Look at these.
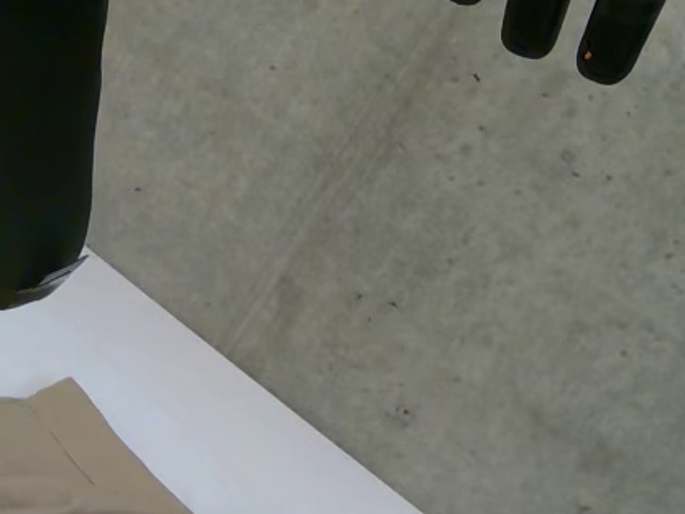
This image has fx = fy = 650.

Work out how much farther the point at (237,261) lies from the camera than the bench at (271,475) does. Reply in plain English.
Seen from the camera, the point at (237,261) lies further off than the bench at (271,475) by about 163 mm.
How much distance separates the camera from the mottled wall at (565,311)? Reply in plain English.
The camera is separated from the mottled wall at (565,311) by 671 mm.
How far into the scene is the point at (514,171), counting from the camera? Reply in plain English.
The picture puts the point at (514,171) at a depth of 681 mm.
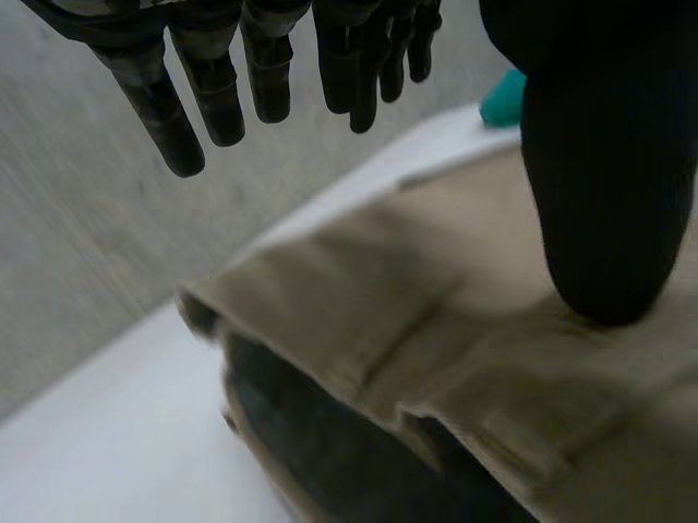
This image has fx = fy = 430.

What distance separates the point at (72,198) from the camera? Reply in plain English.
Measured from the camera, the point at (72,198) is 528 mm away.
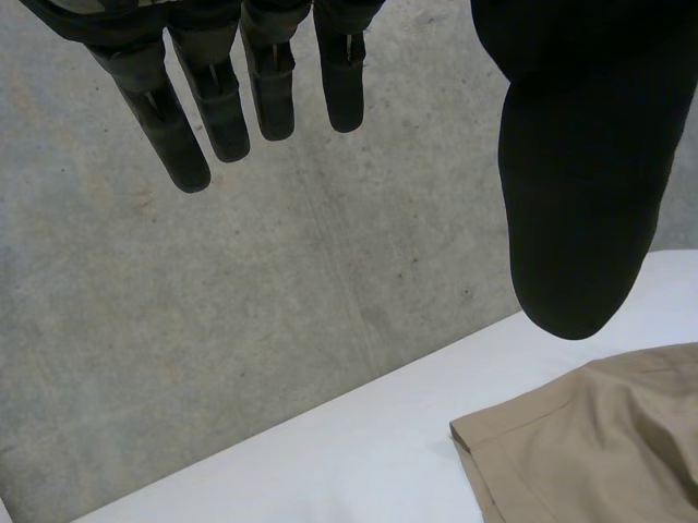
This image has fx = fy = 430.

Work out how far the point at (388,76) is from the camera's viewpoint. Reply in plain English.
Looking through the camera, the point at (388,76) is about 743 mm away.
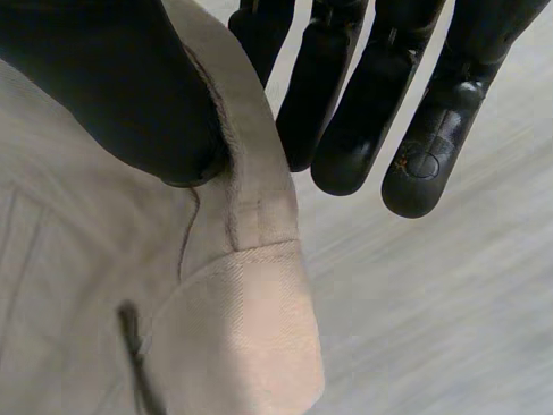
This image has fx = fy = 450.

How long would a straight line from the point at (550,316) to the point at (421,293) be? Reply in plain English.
The straight-line distance between the point at (550,316) and the point at (421,293) is 138 mm.
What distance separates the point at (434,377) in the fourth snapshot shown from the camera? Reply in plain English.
The range from the camera to the point at (434,377) in the fourth snapshot shown is 510 mm.
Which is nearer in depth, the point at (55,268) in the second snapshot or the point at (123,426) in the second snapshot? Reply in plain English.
Between the point at (123,426) in the second snapshot and the point at (55,268) in the second snapshot, the nearer to the camera turns out to be the point at (123,426) in the second snapshot.
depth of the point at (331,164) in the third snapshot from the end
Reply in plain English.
The estimated depth of the point at (331,164) in the third snapshot from the end from the camera is 755 mm.
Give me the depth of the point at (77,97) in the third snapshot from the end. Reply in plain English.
The point at (77,97) in the third snapshot from the end sits 528 mm from the camera.
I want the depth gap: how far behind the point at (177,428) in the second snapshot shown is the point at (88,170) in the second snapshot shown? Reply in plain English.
Subtracting the depth of the point at (177,428) in the second snapshot shown from that of the point at (88,170) in the second snapshot shown gives 245 mm.
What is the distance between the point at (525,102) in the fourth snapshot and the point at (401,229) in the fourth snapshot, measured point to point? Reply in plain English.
The point at (401,229) in the fourth snapshot lies at a distance from the point at (525,102) in the fourth snapshot of about 233 mm.
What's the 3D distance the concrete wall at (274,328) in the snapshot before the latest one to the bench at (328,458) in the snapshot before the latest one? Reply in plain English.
In the real scene, the concrete wall at (274,328) in the snapshot before the latest one and the bench at (328,458) in the snapshot before the latest one are separated by 233 mm, point to point.
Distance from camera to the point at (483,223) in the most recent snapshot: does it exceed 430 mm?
yes
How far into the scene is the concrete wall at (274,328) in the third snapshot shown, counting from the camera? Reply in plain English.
From the lens, the concrete wall at (274,328) in the third snapshot shown is about 699 mm away.
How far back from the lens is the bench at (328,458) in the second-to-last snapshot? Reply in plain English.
The picture puts the bench at (328,458) in the second-to-last snapshot at a depth of 542 mm.
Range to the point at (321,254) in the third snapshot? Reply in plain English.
The camera sees the point at (321,254) in the third snapshot at a depth of 718 mm.
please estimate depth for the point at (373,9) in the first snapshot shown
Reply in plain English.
The depth of the point at (373,9) in the first snapshot shown is 718 mm.
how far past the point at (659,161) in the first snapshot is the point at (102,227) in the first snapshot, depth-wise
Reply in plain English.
Relative to the camera, the point at (102,227) in the first snapshot is deeper than the point at (659,161) in the first snapshot by 184 mm.
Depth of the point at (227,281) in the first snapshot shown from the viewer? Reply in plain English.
The depth at the point at (227,281) in the first snapshot shown is 776 mm.
